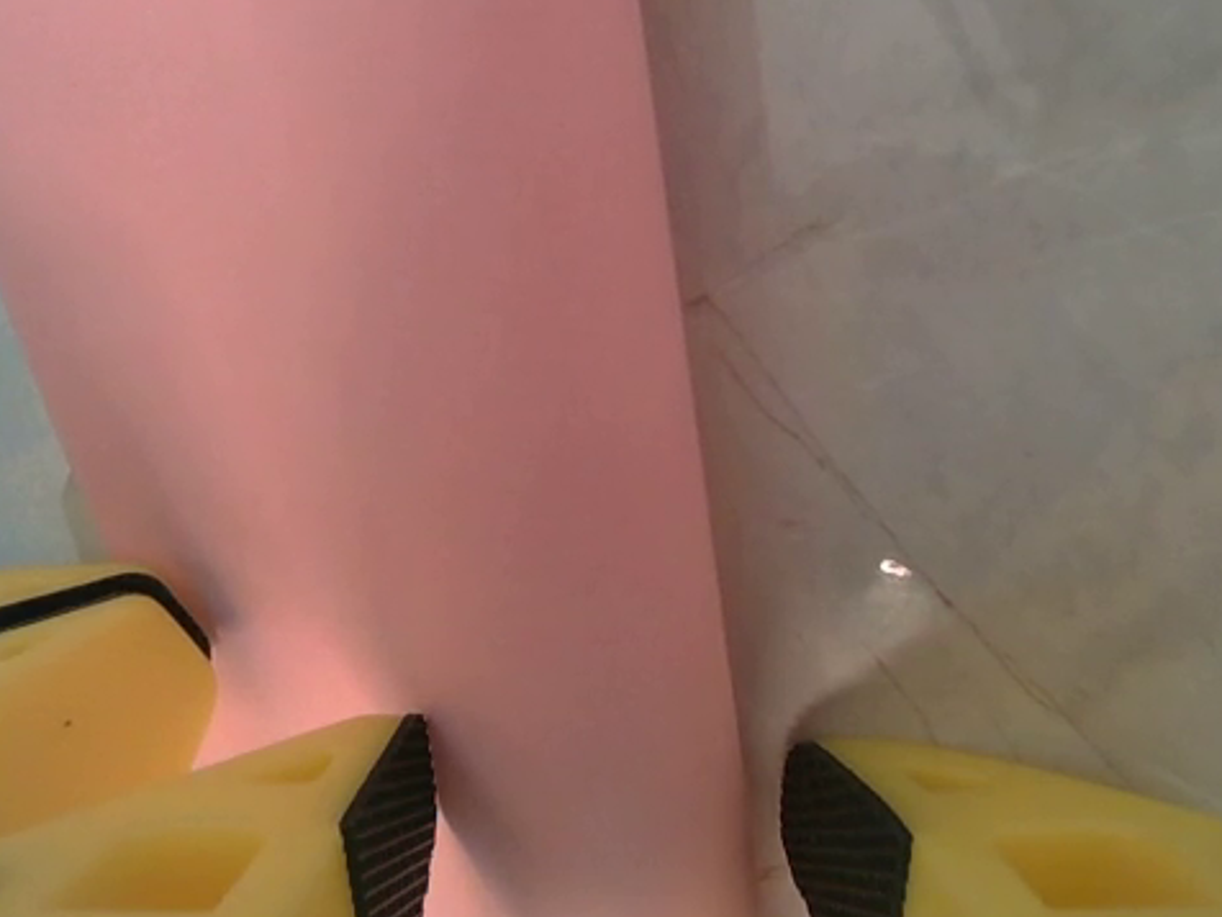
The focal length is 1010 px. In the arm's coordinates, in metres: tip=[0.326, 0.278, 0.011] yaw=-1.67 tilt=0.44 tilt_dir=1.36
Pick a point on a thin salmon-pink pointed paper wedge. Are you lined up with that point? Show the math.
Thin salmon-pink pointed paper wedge: at (278, 60)
Going straight down, the gripper lands at: (643, 739)
Offset right in the picture ≈ -0.033 m
Offset up in the picture ≈ 0.061 m
Picture right, in the arm's axes = (cos(yaw), sin(yaw)) = (cos(-1.67), sin(-1.67)) = (-0.099, -0.995)
Picture up, in the arm's axes = (-sin(yaw), cos(yaw)) = (0.995, -0.099)
Move = offset right * picture right + offset up * picture up = -0.033 * (-0.099, -0.995) + 0.061 * (0.995, -0.099) = (0.064, 0.027) m
Goal = tip + move = (0.326, 0.278) + (0.064, 0.027) = (0.390, 0.305) m
Distance to move = sqrt(0.064^2 + 0.027^2) = 0.069 m
Lined up (within 0.02 m)? 0.069 >= 0.02, so no
